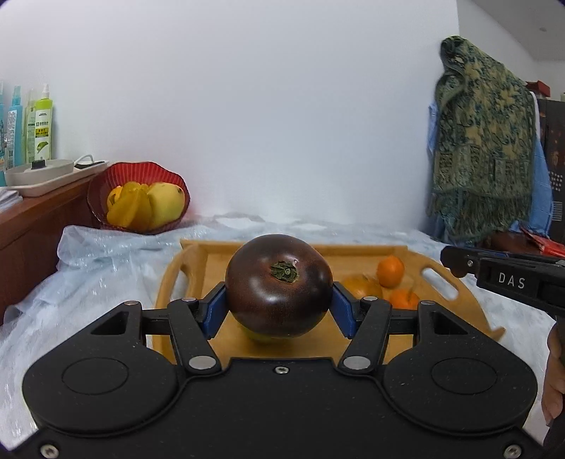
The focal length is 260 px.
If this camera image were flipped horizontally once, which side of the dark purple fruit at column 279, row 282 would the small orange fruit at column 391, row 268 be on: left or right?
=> left
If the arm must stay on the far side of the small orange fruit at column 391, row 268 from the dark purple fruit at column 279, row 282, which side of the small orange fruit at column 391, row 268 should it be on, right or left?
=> right
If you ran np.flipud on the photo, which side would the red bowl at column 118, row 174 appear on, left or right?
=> left
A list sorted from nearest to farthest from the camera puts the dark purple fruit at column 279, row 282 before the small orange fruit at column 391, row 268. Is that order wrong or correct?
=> correct
